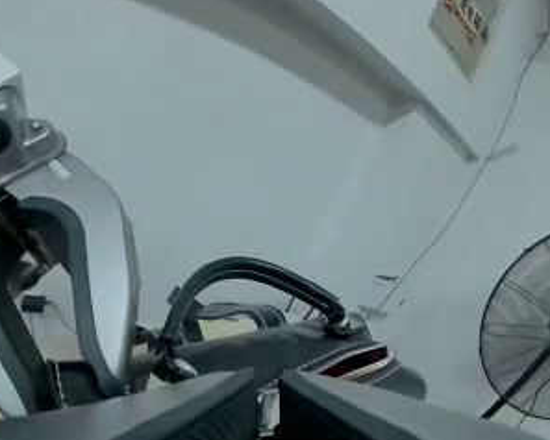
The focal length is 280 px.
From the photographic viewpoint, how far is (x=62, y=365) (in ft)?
0.281

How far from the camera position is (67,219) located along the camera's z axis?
4.34 inches

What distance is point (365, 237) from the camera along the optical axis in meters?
1.239

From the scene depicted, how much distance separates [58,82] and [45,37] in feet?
0.360

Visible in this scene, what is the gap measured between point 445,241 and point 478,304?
0.362 metres

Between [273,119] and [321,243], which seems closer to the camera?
[273,119]

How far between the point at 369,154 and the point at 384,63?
0.379 metres

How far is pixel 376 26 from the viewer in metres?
0.670

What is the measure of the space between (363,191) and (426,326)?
84.8 centimetres

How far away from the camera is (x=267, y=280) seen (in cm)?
18.3

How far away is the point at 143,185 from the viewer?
0.750m

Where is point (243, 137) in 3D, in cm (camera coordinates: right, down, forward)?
(-9.4, -24.9, 82.5)

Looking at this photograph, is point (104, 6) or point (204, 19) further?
point (204, 19)

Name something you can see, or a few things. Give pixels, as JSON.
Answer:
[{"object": "curved handle", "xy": [250, 276]}]

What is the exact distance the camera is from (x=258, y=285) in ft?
3.758

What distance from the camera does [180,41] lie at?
62.0 cm

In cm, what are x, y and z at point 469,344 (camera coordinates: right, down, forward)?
(98.0, 61.7, 116.6)

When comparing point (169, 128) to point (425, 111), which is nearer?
point (169, 128)
